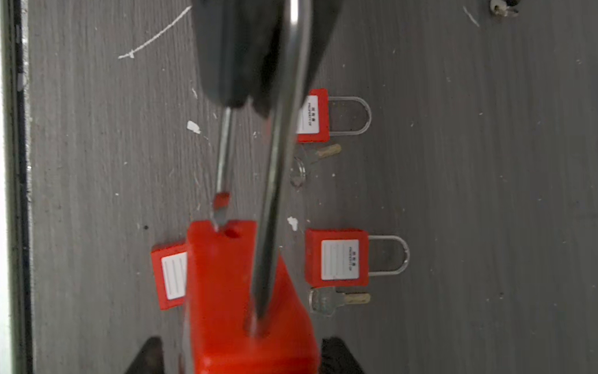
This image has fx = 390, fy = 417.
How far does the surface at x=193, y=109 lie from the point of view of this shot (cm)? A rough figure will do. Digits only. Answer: 29
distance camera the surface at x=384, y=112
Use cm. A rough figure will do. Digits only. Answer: 34
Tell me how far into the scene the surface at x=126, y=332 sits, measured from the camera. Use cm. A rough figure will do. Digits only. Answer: 28
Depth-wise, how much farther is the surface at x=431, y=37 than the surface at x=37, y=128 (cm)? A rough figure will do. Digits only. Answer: 10
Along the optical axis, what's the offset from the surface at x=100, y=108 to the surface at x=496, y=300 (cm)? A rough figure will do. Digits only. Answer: 12
